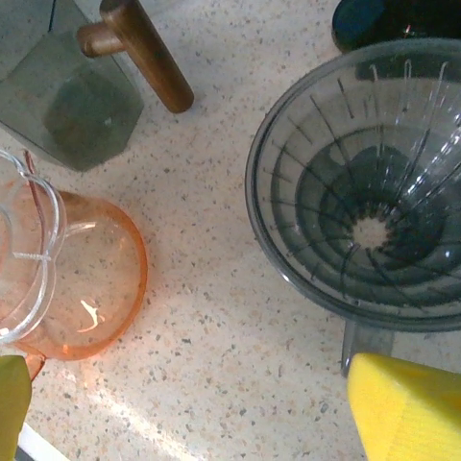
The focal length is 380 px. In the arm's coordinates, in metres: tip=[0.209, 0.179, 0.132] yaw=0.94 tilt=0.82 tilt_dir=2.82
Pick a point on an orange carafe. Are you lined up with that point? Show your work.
Orange carafe: pixel (98, 288)
Going straight down, the gripper lands at: (257, 362)
Error right in the picture ~ -0.099 m
Error up in the picture ~ 0.046 m
Picture right, in the arm's axes = (cos(yaw), sin(yaw)) = (cos(0.94), sin(0.94)) = (0.590, 0.808)
Picture up, in the arm's axes = (-sin(yaw), cos(yaw)) = (-0.808, 0.590)
Move = error right * picture right + error up * picture up = -0.099 * (0.590, 0.808) + 0.046 * (-0.808, 0.590) = (-0.096, -0.053) m
Goal = tip + move = (0.209, 0.179) + (-0.096, -0.053) = (0.113, 0.126) m
Distance to move = sqrt((-0.096)**2 + (-0.053)**2) = 0.110 m
Lined up (within 0.02 m)? 0.110 >= 0.02, so no
